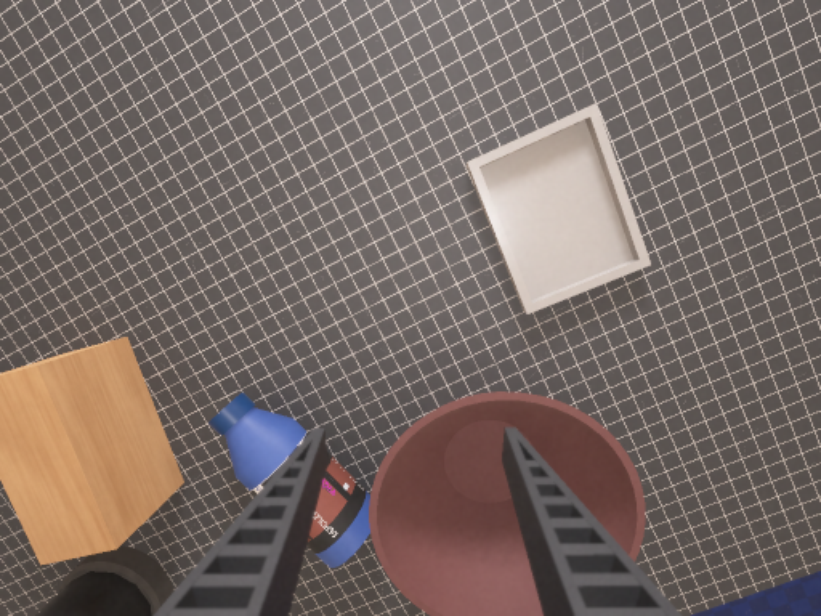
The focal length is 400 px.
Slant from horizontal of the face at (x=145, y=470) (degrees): 90
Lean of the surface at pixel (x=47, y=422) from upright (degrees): 90
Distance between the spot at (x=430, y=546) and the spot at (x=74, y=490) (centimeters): 23.4
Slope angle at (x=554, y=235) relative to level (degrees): 0
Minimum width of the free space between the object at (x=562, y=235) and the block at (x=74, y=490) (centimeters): 28.6
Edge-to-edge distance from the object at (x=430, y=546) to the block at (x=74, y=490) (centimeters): 16.7
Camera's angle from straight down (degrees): 10
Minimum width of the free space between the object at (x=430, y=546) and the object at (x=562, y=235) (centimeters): 5.9
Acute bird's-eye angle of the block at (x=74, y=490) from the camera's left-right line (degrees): 75
